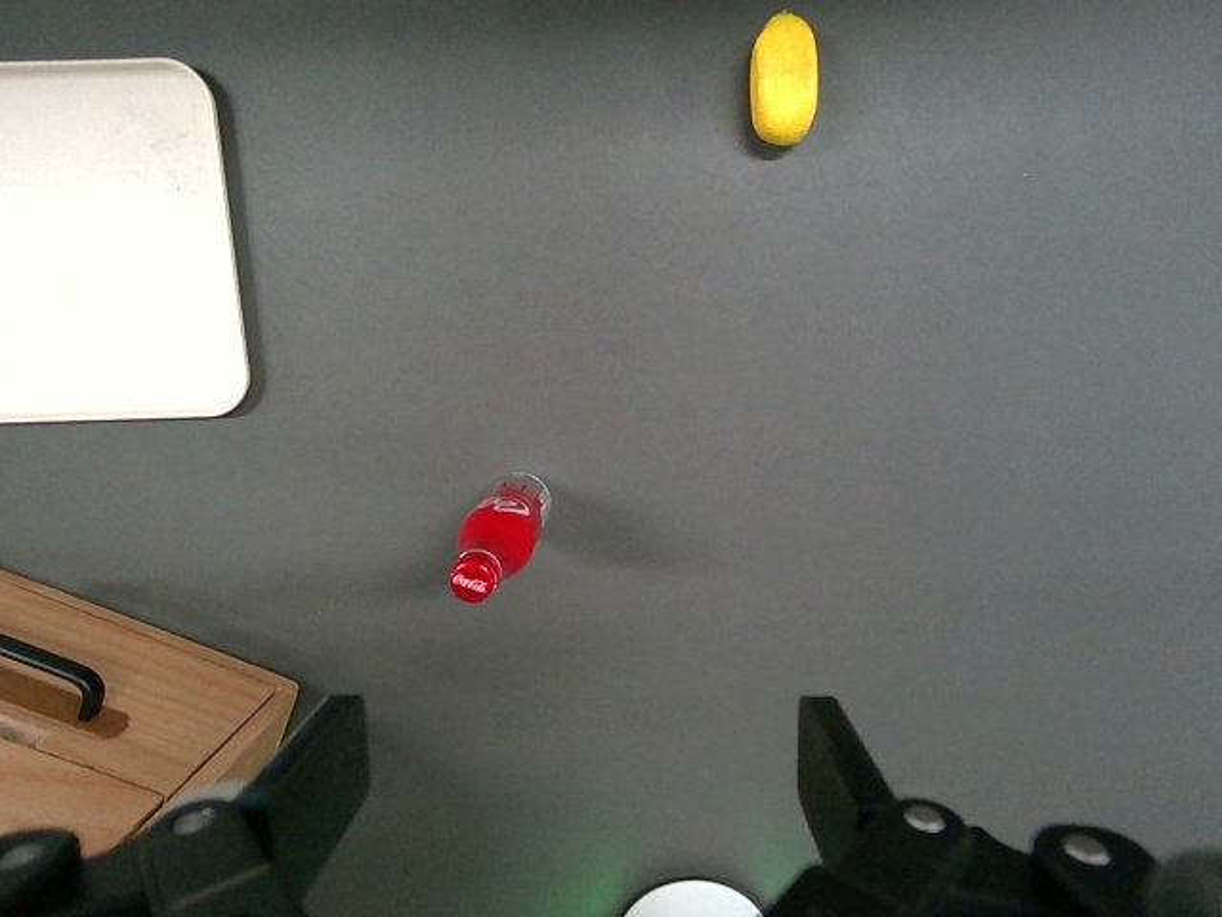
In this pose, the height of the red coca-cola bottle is 8 in.
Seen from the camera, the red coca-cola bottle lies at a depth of 19 in.
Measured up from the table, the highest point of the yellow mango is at 2 in.
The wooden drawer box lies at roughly 22 in from the camera.
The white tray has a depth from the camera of 23 in.
